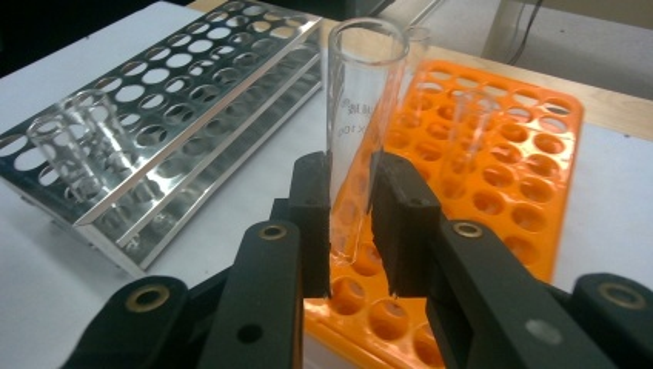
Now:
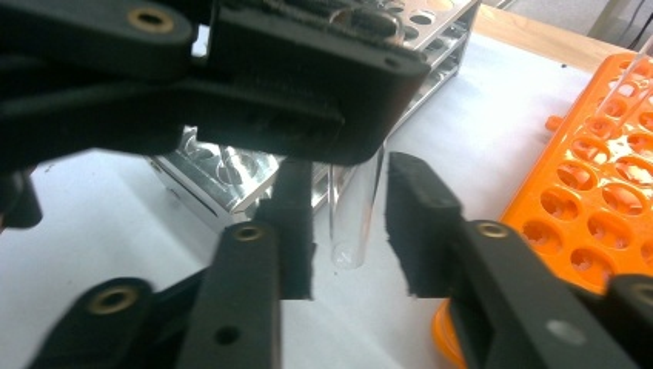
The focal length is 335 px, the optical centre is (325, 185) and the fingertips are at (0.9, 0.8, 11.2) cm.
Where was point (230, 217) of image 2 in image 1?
[75, 230]
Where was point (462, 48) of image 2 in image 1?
[320, 64]
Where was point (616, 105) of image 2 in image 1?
[424, 102]
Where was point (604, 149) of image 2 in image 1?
[408, 138]
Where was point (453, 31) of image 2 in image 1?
[306, 51]
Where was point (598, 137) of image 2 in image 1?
[405, 129]
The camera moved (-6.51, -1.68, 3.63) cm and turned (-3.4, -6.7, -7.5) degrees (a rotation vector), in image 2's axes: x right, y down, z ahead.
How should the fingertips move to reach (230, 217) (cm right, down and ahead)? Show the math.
In image 1: (75, 230)
Lens distortion: small
Without the rotation = (75, 230) rotated by (3.4, 6.7, 7.5) degrees = (130, 179)
Parallax in x = 130 - 230 = -100 px
Pixels from centre = 130 - 325 = -195 px
Depth = (focal length * move right - pixels from centre * move ahead) / parallax = (335 * (-6.51) - (-195) * 3.63) / (-100) = (-2180.85 - (-707.85)) / (-100) = -1473 / (-100) = 14.7 cm
Right of the camera = (x - centre x) * depth / focal length = (230 - 325) * 14.7 / 335 = -4.2 cm
Down from the camera = (y - centre y) * depth / focal length = (217 - 185) * 14.7 / 335 = 1.4 cm
Offset = (right, down, depth) - fingertips = (-4.2, 1.4, 14.7) - (0.9, 0.8, 11.2) = (-5.1, 0.6, 3.5) cm
Between the fingers? no
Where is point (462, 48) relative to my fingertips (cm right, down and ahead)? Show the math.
In image 1: (320, 64)
Lens distortion: small
Without the rotation = (320, 64) rotated by (3.4, 6.7, 7.5) degrees = (377, 43)
Parallax in x = 377 - 462 = -85 px
Pixels from centre = 377 - 325 = 52 px
Depth = (focal length * move right - pixels from centre * move ahead) / parallax = (335 * (-6.51) - 52 * 3.63) / (-85) = (-2180.85 - 188.76) / (-85) = -2369.61 / (-85) = 27.9 cm
Right of the camera = (x - centre x) * depth / focal length = (462 - 325) * 27.9 / 335 = 11.4 cm
Down from the camera = (y - centre y) * depth / focal length = (48 - 185) * 27.9 / 335 = -11.4 cm
Offset = (right, down, depth) - fingertips = (11.4, -11.4, 27.9) - (0.9, 0.8, 11.2) = (10.5, -12.2, 16.7) cm
Between the fingers? no
